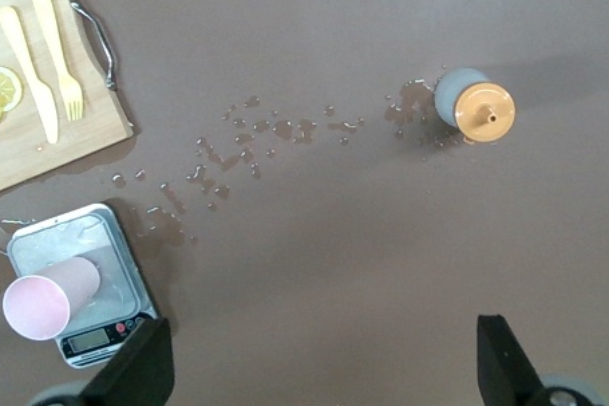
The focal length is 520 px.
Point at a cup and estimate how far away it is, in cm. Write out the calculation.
Location: (40, 303)
Endpoints: (41, 270), (64, 327)
Size in the image = √((64 - 41)² + (327 - 270)²) = 61 px
Actual size ≈ 6.9 cm
Depth = focal length · actual size / size in the image = 520 · 6.9 / 61 = 58.8 cm
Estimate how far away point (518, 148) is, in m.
0.623
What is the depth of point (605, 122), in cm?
61.0
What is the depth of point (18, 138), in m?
0.654
